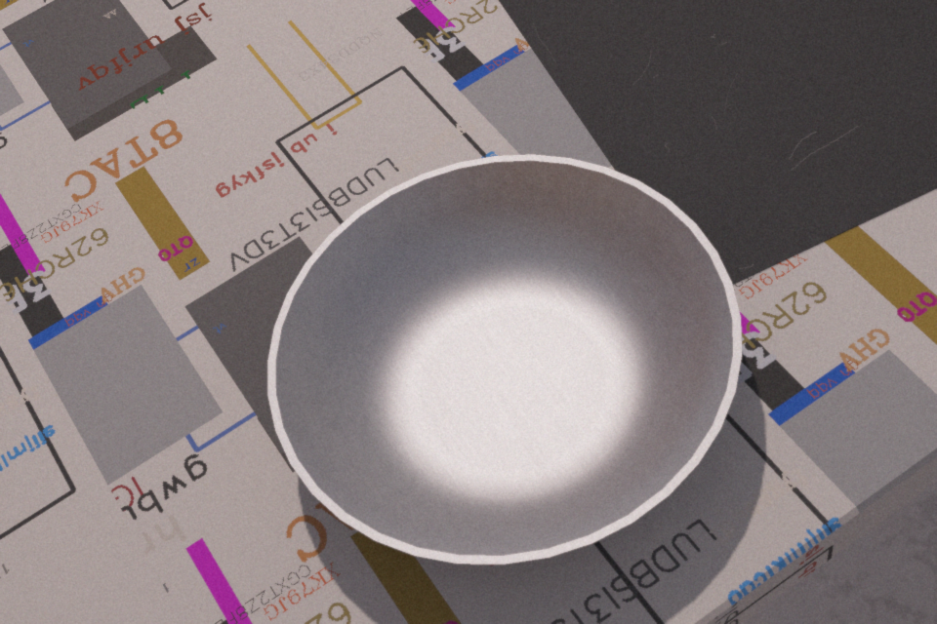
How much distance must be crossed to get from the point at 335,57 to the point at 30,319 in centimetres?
18.6

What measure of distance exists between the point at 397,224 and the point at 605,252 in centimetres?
8.4

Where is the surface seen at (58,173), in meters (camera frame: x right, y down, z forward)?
(-0.191, -0.065, 0.623)

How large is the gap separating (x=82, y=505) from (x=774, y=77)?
13.39 inches

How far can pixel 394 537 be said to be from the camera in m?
0.455

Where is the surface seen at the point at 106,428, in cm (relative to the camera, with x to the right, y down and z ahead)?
(-14.6, 4.7, 54.1)

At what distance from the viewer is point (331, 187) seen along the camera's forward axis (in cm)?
59.1

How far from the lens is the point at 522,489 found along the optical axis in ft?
1.611

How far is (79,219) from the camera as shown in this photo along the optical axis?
1.985 ft

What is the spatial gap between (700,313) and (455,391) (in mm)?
98

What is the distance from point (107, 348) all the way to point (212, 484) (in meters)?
0.086

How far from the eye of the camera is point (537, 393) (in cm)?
51.2

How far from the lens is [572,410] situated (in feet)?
1.659

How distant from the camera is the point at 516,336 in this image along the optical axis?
52.8 cm

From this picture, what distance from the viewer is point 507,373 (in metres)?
0.519

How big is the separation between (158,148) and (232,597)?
0.230 meters

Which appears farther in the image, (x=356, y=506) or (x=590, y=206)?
(x=590, y=206)

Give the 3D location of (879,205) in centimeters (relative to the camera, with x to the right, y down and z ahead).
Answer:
(16.5, -4.3, 53.7)

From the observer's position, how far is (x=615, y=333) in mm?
521

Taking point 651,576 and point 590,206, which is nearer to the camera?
point 651,576
